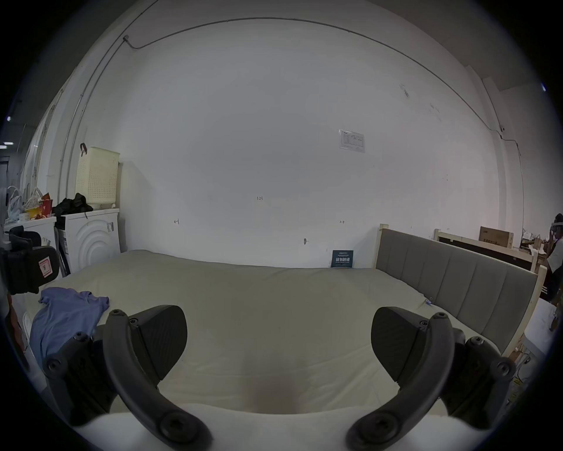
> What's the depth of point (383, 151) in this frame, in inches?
Approximately 44.1 in.
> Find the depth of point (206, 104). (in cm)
Approximately 100.1 cm.
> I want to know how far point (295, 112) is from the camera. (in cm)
Approximately 105.3 cm.
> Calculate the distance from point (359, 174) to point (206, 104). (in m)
Approximately 1.314 m.
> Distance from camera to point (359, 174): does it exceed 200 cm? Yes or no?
No.
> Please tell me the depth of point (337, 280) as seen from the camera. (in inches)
Approximately 36.1 in.
